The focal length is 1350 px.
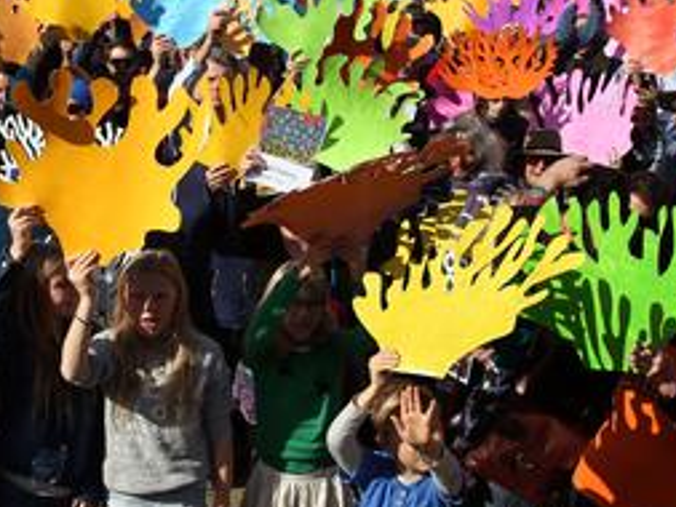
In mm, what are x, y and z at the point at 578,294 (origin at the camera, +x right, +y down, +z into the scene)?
(662, 115, 3917)

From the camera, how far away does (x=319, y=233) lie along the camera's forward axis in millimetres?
4275

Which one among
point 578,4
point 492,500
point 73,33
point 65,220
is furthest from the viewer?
point 578,4

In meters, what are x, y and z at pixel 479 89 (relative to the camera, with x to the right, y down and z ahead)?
(0.77, -0.91, 7.66)

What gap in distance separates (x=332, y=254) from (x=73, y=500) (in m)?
1.14

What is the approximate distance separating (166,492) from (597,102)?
386cm

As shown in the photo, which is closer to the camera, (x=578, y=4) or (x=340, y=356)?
(x=340, y=356)

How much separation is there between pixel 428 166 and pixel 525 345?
2.24 ft

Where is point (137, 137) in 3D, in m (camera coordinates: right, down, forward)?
(-0.57, -0.33, 3.79)

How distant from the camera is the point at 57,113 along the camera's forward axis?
12.7 feet

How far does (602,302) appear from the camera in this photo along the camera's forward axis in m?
3.86

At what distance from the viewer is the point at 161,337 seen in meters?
4.06

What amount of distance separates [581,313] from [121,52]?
5.01 m

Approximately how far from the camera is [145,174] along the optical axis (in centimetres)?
378

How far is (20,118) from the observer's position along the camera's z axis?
210 inches

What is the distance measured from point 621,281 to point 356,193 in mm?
815

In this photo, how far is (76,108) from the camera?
6.86m

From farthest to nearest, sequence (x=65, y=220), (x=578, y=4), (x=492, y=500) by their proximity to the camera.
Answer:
(x=578, y=4), (x=492, y=500), (x=65, y=220)

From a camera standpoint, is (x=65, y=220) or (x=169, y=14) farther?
(x=169, y=14)

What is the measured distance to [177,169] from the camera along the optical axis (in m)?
3.74

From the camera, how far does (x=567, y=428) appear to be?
4466mm

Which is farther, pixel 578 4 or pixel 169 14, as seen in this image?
pixel 578 4

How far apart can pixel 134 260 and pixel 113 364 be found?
334 mm
